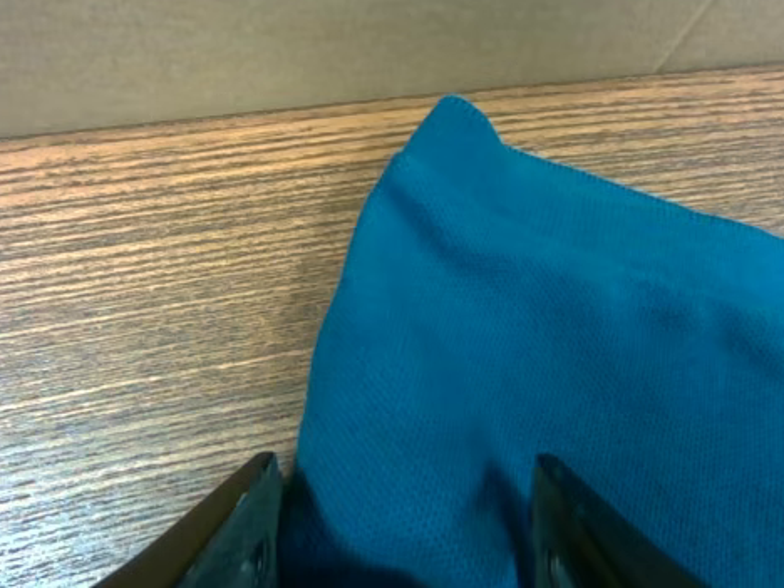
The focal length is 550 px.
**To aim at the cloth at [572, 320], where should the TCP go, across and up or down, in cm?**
Right by 3.6 centimeters / up by 1.2 centimeters

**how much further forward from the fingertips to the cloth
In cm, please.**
3.5 centimeters

